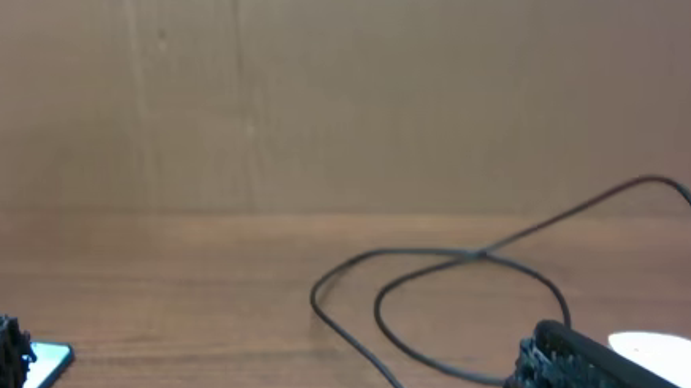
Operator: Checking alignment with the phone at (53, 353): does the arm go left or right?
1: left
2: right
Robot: 1
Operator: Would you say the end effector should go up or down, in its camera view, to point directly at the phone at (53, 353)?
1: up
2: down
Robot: 2
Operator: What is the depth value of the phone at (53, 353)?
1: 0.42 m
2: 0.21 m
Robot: 1
